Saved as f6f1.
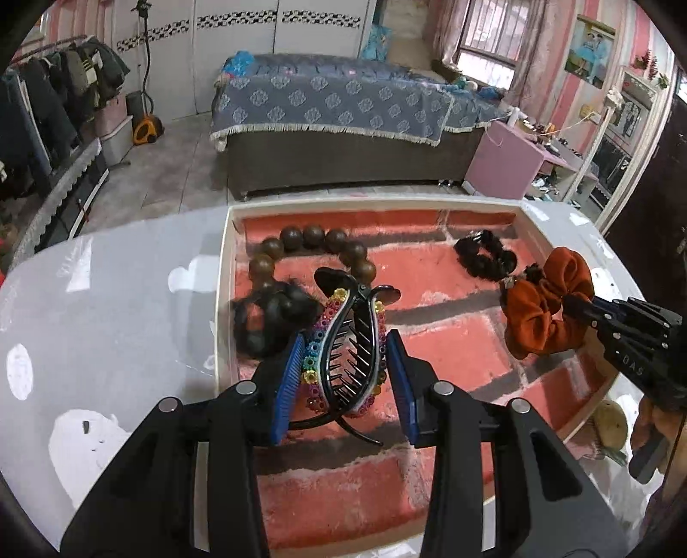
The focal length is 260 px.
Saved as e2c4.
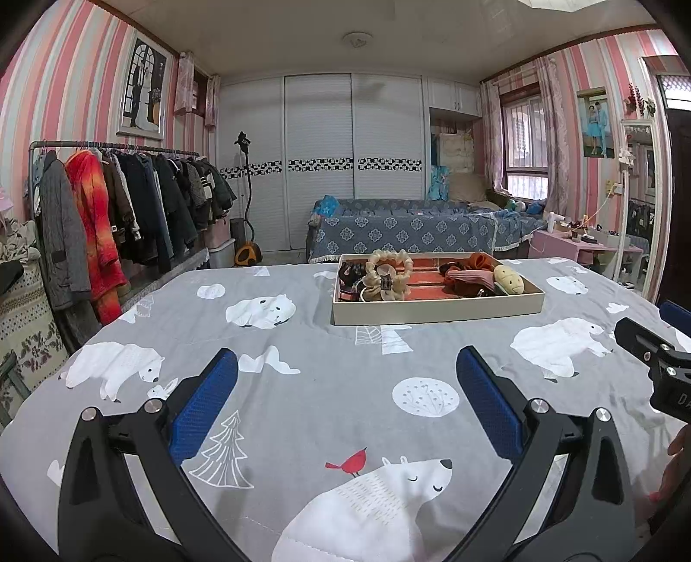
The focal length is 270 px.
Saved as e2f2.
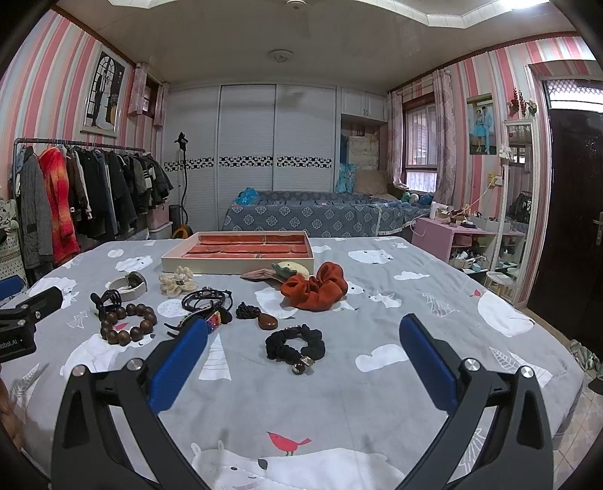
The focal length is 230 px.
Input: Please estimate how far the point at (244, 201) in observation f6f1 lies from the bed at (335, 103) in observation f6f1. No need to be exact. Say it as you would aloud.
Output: Twenty-nine inches
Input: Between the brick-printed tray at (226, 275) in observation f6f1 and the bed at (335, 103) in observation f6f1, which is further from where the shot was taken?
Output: The bed
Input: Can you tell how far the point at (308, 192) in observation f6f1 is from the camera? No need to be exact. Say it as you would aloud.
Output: Sixty-one inches
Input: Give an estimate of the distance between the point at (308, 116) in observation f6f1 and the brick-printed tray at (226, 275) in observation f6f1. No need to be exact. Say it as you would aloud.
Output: Forty-eight inches
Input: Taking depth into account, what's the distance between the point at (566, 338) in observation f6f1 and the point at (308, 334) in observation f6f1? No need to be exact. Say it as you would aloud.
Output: Eight inches
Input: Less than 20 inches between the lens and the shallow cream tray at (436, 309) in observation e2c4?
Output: Yes
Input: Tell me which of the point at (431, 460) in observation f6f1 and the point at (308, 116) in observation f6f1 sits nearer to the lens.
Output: The point at (431, 460) in observation f6f1
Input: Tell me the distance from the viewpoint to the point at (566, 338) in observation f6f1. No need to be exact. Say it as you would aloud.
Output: Six inches
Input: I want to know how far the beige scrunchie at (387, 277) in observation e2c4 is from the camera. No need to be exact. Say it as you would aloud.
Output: Fifteen inches
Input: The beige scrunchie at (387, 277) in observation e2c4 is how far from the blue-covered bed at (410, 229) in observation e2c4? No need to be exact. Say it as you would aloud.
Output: Fifty-five inches
